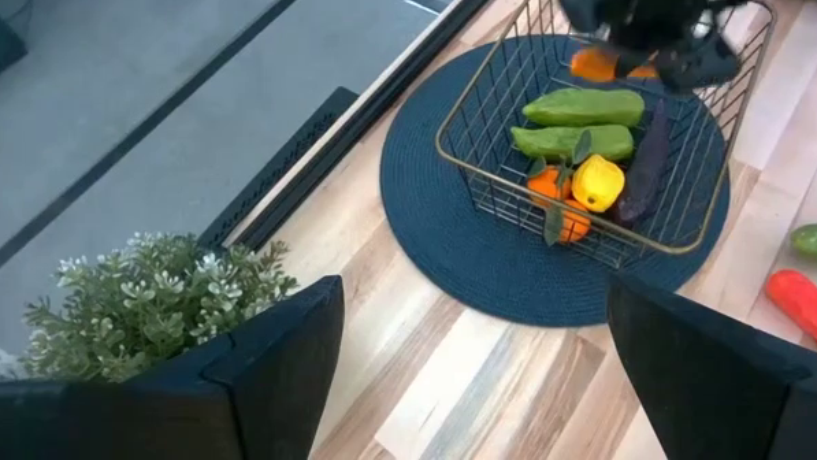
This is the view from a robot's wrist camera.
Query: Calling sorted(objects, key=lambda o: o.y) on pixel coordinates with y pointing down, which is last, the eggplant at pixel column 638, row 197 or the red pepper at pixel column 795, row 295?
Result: the red pepper
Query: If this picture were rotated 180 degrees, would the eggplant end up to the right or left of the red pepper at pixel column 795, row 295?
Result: right
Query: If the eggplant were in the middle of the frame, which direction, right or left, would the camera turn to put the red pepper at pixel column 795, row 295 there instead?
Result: right
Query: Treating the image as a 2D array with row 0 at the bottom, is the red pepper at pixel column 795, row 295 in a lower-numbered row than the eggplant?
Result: yes
